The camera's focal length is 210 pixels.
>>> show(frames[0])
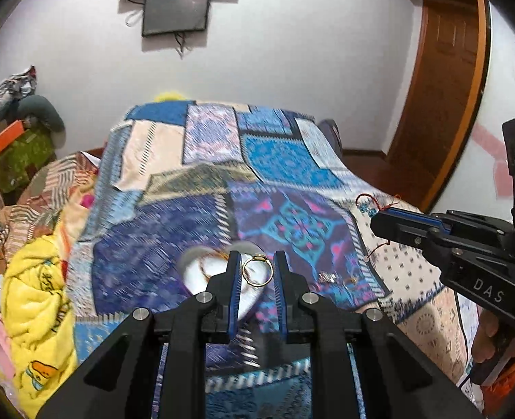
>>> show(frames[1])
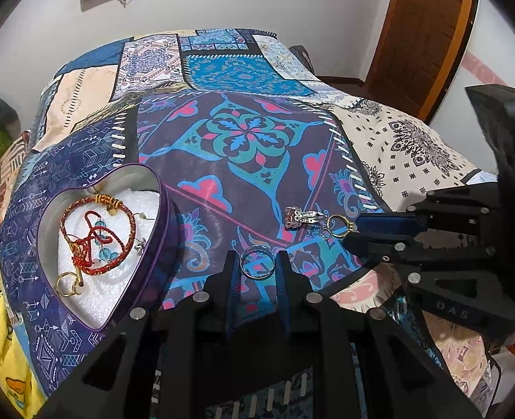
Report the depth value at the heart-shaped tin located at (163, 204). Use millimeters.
104
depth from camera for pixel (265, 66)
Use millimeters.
452
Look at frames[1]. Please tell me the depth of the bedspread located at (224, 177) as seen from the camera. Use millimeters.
146
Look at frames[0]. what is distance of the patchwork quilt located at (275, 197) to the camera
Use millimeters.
341
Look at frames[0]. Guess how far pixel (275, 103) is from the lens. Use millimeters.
1387
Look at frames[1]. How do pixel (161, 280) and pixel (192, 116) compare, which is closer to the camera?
pixel (161, 280)
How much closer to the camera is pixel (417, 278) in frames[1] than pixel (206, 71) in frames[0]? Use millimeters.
1025
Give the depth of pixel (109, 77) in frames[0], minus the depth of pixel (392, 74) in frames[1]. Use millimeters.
-393
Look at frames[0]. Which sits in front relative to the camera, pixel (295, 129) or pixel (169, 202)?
pixel (169, 202)
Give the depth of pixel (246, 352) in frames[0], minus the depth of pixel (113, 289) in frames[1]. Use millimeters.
98
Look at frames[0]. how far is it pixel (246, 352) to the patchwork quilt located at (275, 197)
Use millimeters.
238
